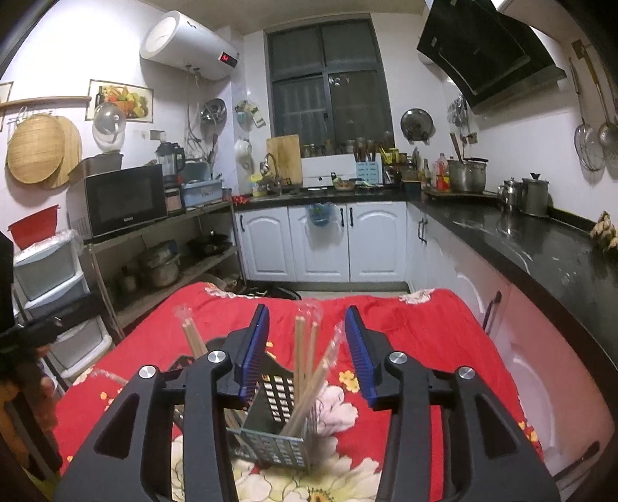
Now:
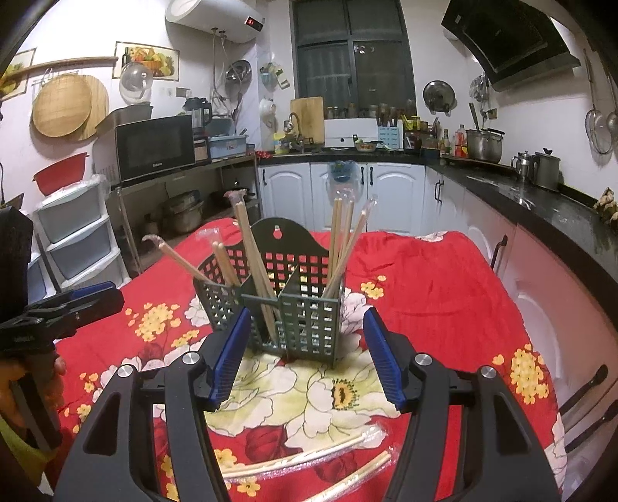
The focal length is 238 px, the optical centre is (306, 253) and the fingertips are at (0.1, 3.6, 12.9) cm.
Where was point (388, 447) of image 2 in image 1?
out of view
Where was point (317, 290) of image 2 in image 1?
[286, 407]
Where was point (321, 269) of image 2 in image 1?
[287, 387]
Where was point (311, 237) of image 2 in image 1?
[271, 360]
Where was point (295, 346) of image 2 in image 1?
[267, 458]
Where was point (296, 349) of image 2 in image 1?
[268, 460]
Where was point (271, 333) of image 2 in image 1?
[241, 443]
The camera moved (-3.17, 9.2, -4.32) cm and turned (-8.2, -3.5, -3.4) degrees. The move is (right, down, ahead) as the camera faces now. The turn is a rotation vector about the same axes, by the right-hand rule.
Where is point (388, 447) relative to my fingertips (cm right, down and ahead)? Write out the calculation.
In image 1: out of view, so can't triangulate
Depth by eye: about 16.0 cm
Right of the camera: about 7.8 cm
Down from the camera: about 18.6 cm
Offset = (right, down, depth) - fingertips = (7.8, 18.6, 16.0) - (0.1, 3.6, 12.9) = (7.7, 15.0, 3.1) cm
Between the fingers? no
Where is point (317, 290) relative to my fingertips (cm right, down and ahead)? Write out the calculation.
In image 1: (286, 407)
Lens distortion: too large to triangulate
Depth by eye: about 31.0 cm
Right of the camera = (x - centre x) * depth / focal length = (317 - 306) * 31.0 / 238 = 1.4 cm
Down from the camera = (y - centre y) * depth / focal length = (290 - 253) * 31.0 / 238 = 4.8 cm
Offset = (right, down, depth) - fingertips = (1.4, 4.8, 31.0) - (0.1, 3.6, 12.9) = (1.3, 1.2, 18.1) cm
Between the fingers? no
